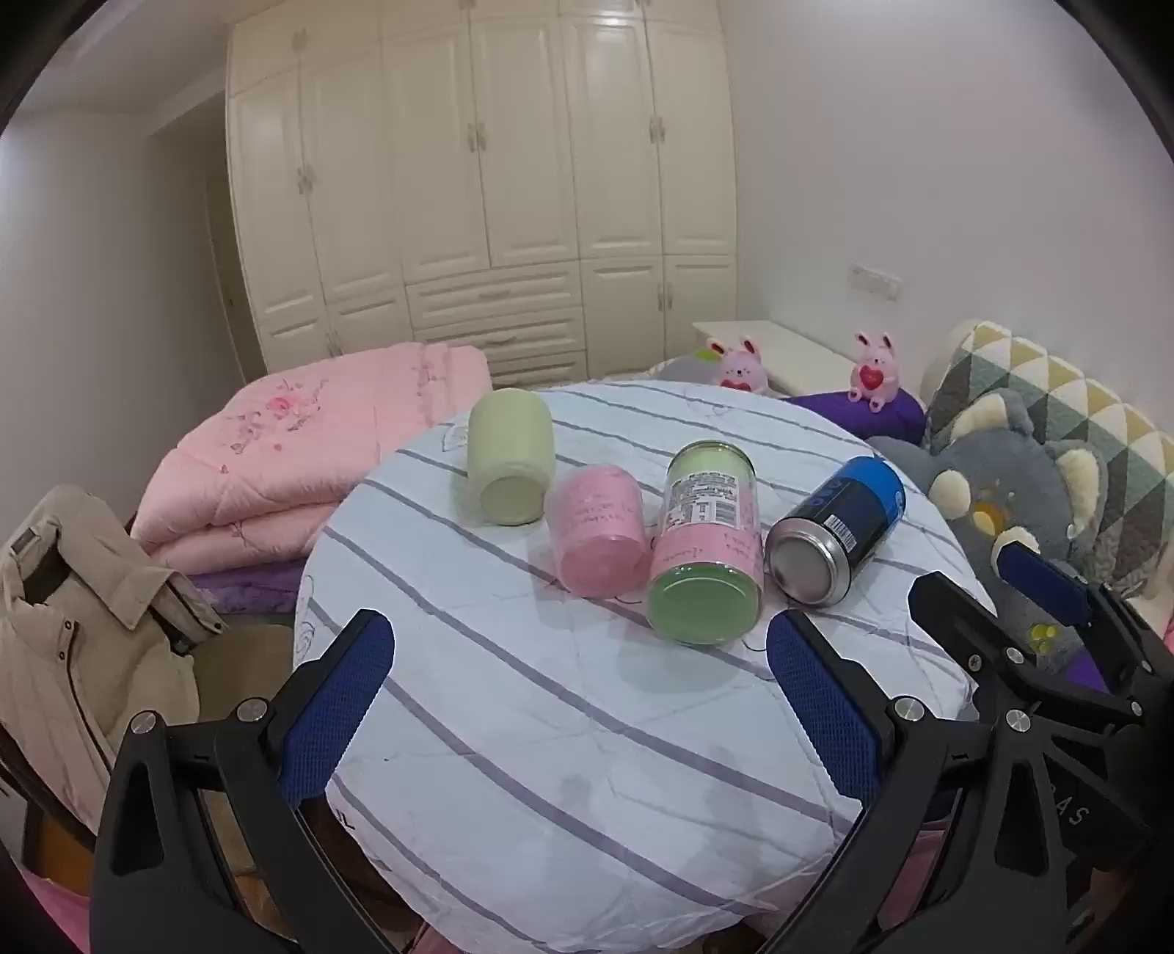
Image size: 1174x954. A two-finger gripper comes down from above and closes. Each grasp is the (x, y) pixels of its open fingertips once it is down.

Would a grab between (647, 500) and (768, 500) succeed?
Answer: Yes

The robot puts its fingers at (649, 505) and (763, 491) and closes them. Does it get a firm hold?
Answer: Yes

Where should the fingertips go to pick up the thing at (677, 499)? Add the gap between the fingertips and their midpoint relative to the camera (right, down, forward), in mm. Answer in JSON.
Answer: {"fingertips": [[649, 525], [765, 534]], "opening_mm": 76, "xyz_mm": [83, 29, 280]}

